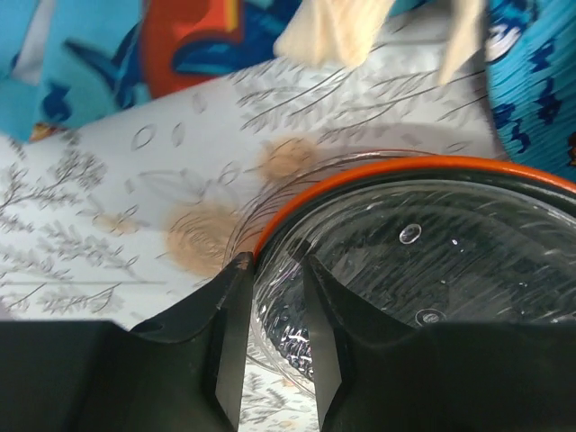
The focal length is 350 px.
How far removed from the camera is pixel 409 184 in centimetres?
13.8

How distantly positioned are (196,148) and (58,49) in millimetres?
52

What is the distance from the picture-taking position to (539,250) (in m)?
0.146

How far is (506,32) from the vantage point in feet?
0.351

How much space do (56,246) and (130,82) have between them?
0.102m

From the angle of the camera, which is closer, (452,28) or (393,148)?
(452,28)

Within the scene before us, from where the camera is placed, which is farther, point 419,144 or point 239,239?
point 239,239

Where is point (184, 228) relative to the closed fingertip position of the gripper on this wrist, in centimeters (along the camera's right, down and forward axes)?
(-4.2, -1.4, 1.0)

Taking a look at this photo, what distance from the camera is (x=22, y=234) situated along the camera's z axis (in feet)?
0.533

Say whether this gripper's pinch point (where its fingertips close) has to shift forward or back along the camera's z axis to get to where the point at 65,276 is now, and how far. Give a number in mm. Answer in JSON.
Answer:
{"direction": "forward", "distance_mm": 30}

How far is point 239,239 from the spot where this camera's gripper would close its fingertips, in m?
0.024

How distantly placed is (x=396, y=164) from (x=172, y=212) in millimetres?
95

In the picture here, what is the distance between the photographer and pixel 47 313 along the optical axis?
198 millimetres

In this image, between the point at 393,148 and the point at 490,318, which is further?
the point at 490,318

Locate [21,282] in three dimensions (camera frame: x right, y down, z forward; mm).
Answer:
(-136, 33, 182)

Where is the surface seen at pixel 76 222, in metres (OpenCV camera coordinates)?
(-0.092, 0.002, 0.158)

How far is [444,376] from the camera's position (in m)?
0.031

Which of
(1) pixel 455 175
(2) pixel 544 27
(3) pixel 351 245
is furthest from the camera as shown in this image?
(3) pixel 351 245

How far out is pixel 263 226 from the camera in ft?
0.519

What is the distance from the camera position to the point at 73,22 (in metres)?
0.097

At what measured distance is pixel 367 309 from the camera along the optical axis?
3.43 inches

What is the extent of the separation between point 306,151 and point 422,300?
0.090 metres

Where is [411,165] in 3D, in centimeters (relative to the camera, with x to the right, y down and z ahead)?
(4.9, -2.0, 13.1)

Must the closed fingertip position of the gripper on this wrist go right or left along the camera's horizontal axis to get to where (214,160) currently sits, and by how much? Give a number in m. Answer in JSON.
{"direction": "left", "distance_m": 0.025}

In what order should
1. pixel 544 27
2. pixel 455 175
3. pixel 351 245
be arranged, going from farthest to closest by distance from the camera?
pixel 351 245 → pixel 455 175 → pixel 544 27

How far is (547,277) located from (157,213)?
0.171 m
